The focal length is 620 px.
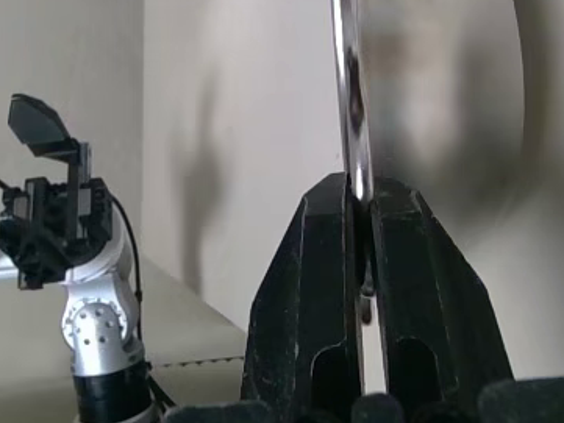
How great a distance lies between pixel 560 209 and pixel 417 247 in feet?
0.332

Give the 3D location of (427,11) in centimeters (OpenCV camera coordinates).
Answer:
(3.5, -4.7, 14.1)

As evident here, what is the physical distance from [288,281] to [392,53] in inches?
3.02

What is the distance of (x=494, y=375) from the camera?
0.068 metres

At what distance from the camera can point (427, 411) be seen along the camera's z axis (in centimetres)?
6.3

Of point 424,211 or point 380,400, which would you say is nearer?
point 380,400

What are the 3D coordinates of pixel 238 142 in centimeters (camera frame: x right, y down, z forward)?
(-3.1, -5.1, 44.7)

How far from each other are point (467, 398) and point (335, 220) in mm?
32

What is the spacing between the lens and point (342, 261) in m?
0.082

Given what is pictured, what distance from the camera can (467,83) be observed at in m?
0.146

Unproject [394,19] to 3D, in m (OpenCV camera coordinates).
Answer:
(0.026, -0.044, 0.138)

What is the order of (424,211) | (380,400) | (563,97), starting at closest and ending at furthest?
(380,400), (424,211), (563,97)

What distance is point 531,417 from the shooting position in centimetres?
6.0

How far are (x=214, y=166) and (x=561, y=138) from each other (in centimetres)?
36.4

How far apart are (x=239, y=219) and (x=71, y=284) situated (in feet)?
0.422

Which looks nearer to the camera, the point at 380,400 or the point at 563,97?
the point at 380,400

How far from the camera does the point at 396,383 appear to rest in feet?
0.234

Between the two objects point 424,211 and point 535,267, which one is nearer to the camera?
point 424,211

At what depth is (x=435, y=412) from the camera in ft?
0.207

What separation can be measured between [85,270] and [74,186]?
0.207ft

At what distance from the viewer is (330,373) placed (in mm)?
71

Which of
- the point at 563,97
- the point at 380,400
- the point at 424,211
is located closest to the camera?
the point at 380,400

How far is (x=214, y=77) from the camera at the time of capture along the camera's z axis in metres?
0.506
